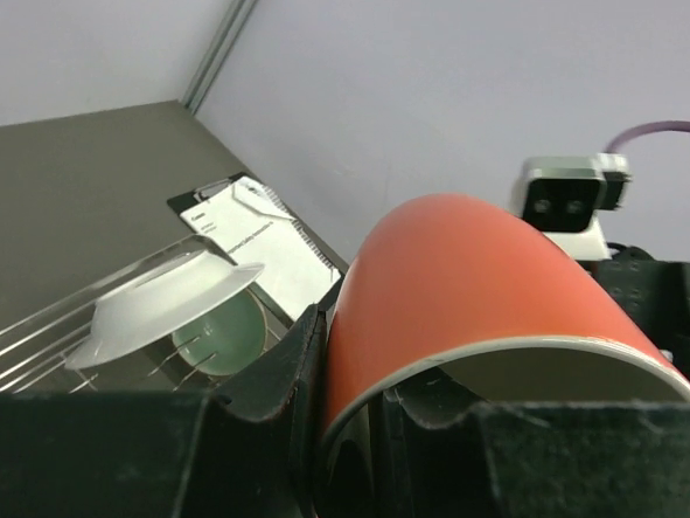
(1) What depth would a depth sensor at the camera report for the surface at x=457, y=271? Roughly is fine. Tell me briefly.
Solution: Relative to the camera, the surface at x=457, y=271 sits at a depth of 10 centimetres.
(2) What depth would a depth sensor at the camera report for the surface at x=385, y=45? Roughly is fine. Tell me briefly.
Solution: Relative to the camera, the surface at x=385, y=45 sits at a depth of 78 centimetres.
(3) What depth would a depth sensor at the camera report for the surface at x=593, y=103? Roughly is fine. Tell me briefly.
Solution: Relative to the camera, the surface at x=593, y=103 sits at a depth of 70 centimetres.
